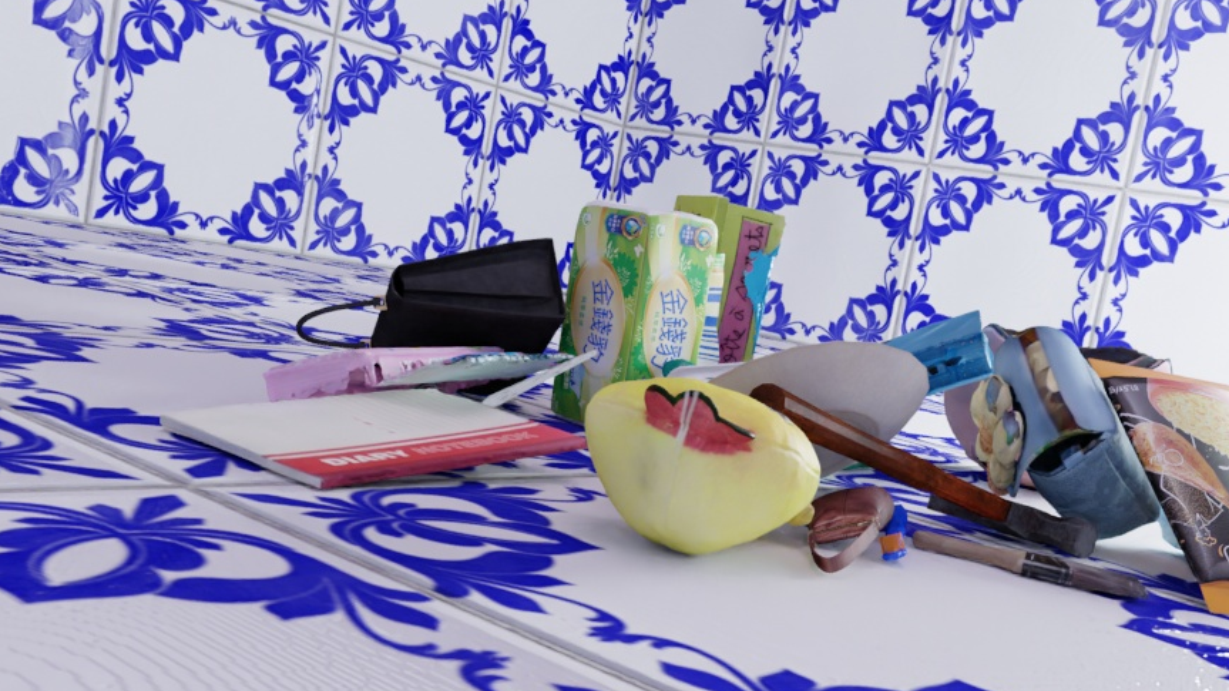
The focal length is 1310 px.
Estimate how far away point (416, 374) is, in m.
0.959
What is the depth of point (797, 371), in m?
1.034
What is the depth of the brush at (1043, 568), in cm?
84.0
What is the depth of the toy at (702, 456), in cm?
74.4
